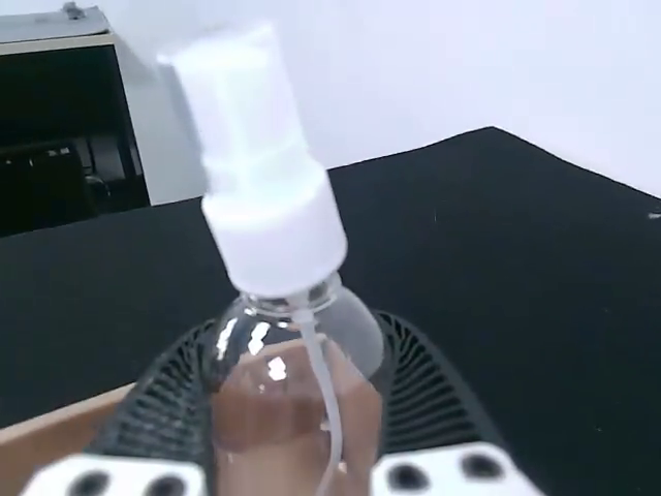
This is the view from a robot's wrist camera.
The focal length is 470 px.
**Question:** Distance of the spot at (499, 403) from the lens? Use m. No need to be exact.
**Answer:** 0.18 m

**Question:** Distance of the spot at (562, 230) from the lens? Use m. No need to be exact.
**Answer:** 0.28 m

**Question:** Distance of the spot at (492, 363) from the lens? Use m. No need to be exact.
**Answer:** 0.20 m

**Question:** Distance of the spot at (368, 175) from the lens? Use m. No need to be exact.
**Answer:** 0.34 m

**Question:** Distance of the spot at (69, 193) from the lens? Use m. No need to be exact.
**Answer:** 1.64 m

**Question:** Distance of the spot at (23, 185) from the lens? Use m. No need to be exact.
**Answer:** 1.56 m

